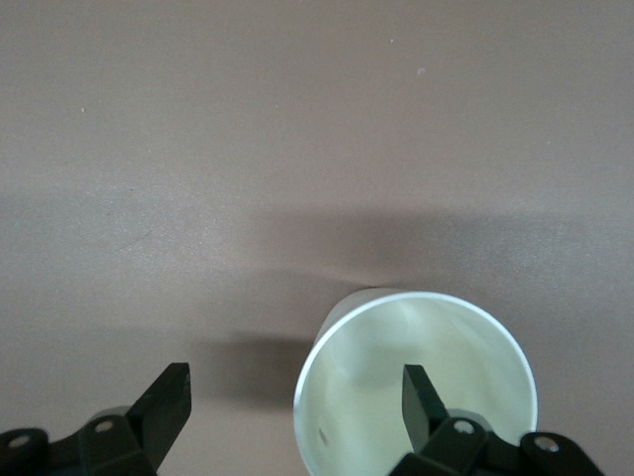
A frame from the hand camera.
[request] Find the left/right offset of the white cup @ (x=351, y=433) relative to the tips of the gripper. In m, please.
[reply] 0.024 to the right
